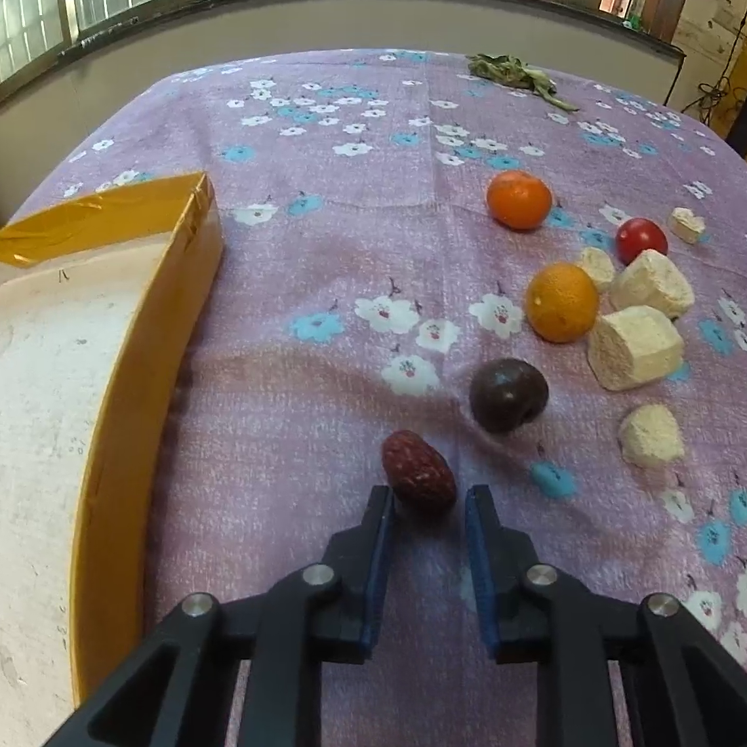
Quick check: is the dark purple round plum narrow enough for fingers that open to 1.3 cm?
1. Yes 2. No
2. No
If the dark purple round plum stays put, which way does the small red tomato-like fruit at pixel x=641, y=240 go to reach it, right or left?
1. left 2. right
1. left
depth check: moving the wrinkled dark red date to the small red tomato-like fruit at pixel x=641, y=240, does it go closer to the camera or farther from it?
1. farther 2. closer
1. farther
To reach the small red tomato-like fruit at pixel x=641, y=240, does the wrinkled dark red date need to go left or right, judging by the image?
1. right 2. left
1. right
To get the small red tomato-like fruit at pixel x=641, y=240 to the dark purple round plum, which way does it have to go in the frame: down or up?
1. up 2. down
2. down
